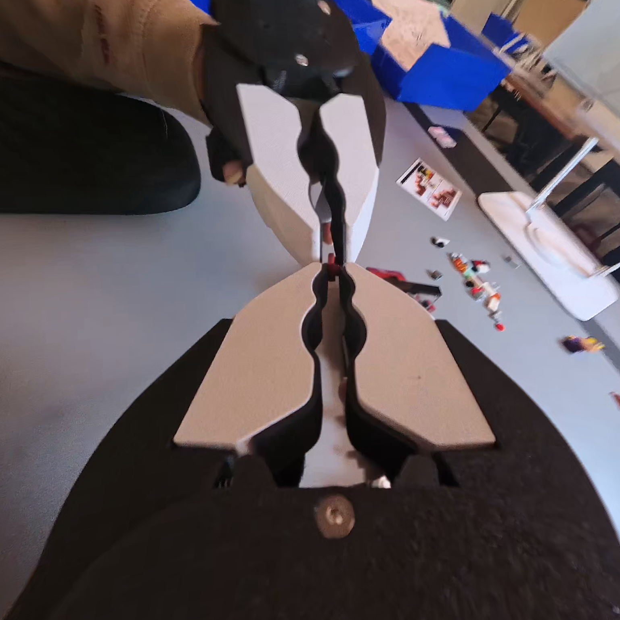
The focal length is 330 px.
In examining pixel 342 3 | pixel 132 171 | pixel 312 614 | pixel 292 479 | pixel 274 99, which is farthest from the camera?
pixel 342 3

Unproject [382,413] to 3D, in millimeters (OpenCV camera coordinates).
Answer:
(16, 22, 70)

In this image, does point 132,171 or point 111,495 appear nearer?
point 111,495

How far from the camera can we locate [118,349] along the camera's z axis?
200mm

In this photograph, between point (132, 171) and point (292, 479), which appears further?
point (132, 171)

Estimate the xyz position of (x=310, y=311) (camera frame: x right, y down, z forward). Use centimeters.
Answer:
(0.1, 0.0, 9.9)

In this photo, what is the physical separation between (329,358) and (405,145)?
1.278 ft

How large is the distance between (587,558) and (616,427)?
0.388 meters

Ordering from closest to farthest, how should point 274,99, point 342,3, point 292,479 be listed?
1. point 274,99
2. point 292,479
3. point 342,3

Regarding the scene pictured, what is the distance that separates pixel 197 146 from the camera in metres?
0.310

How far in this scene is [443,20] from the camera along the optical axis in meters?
0.655

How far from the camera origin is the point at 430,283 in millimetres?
327

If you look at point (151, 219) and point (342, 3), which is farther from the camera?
point (342, 3)

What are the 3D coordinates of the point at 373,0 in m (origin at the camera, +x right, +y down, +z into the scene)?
(0.116, -0.557, 0.539)

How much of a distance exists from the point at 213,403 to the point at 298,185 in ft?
0.348

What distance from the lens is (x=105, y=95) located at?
27.4 centimetres

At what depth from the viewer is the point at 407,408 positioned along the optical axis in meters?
0.070

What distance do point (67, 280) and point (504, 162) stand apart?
2.328 ft

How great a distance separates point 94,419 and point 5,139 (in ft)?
0.631

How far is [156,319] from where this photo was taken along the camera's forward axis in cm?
21.6

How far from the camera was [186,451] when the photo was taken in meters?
0.067

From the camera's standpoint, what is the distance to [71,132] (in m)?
0.243
